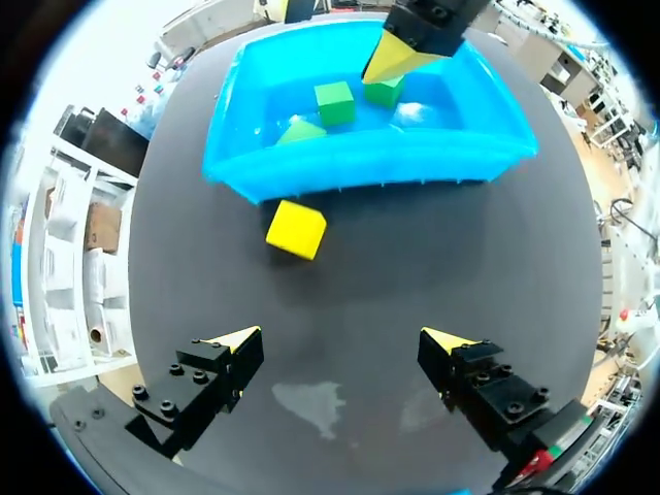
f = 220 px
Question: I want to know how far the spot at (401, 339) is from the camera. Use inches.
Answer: around 6 inches

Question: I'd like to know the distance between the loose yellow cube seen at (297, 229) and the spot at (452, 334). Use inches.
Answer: around 6 inches

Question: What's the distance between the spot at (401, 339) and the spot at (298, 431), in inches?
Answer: around 5 inches

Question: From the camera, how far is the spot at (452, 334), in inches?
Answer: around 6 inches

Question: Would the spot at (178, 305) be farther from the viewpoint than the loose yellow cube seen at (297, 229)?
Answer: yes

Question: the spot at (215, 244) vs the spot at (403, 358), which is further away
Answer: the spot at (215, 244)

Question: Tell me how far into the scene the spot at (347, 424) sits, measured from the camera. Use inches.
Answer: around 6 inches

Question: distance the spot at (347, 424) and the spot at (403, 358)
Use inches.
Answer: around 3 inches

